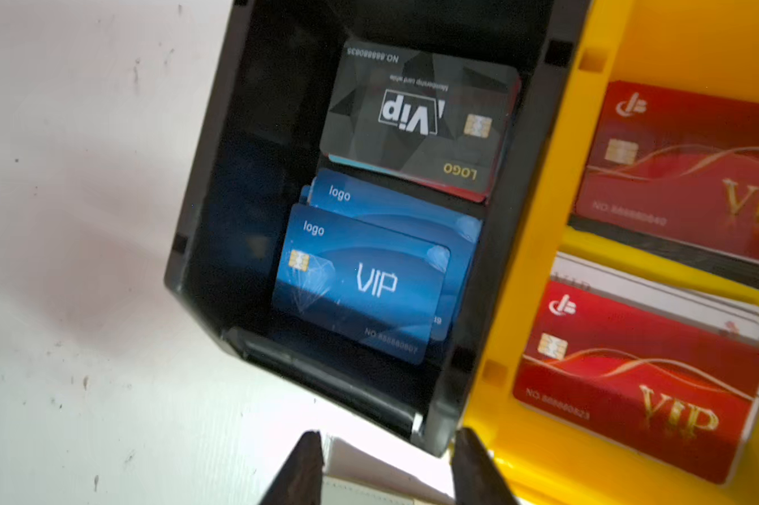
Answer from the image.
As seen in the frame, on which horizontal side of the fingertips is the black plastic bin seen at column 241, row 132? -> left
Is the tool center point of the end effector to the left of the black Vip card seen at column 417, row 114? -> yes
are your jaws left of the yellow plastic bin seen at column 687, row 14? -> yes
To get the yellow plastic bin seen at column 687, row 14 over to the black Vip card seen at column 417, row 114, would it have to move closer to the camera or farther from the camera? -> farther
Within the camera frame, is the yellow plastic bin seen at column 687, row 14 situated up or down from the black plastic bin seen at column 241, row 132? -> up
